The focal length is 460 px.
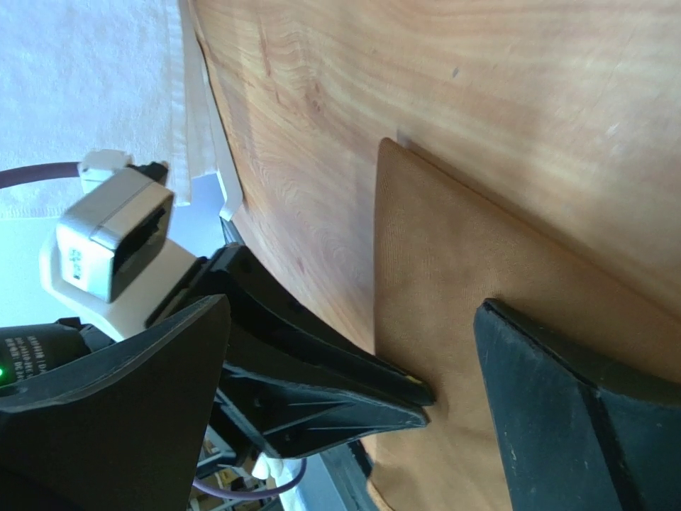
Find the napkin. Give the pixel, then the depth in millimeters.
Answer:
[457, 277], 179 millimeters

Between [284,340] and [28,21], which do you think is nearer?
[284,340]

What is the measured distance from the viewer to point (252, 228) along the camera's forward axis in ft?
1.85

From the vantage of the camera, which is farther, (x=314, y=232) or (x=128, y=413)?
(x=314, y=232)

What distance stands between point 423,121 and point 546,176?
6.0cm

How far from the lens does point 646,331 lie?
109mm

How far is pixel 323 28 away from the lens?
22.5 centimetres

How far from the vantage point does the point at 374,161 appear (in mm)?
218

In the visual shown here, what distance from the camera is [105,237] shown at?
172mm

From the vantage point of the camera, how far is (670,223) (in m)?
0.10

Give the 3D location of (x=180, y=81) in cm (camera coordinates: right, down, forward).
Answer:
(-16.0, -17.4, 45.9)

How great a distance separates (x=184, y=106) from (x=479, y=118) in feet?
1.25

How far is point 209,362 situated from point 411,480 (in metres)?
0.20

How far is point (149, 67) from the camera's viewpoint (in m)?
0.46

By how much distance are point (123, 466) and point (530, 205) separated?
0.12 m

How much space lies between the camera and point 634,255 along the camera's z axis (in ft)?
0.35

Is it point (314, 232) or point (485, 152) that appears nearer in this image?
point (485, 152)

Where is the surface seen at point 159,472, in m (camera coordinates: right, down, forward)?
(-0.039, 0.047, 0.100)
